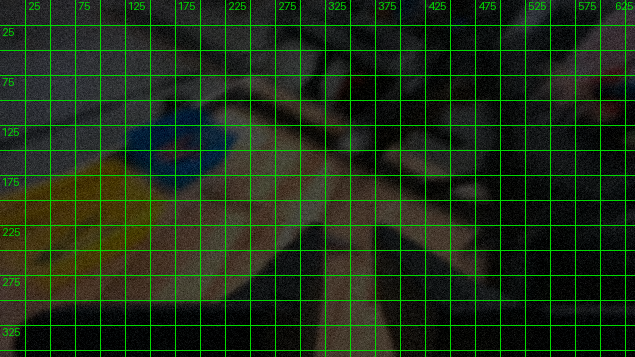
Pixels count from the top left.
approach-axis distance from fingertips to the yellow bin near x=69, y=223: 26 cm
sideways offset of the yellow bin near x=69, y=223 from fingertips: 33 cm to the left
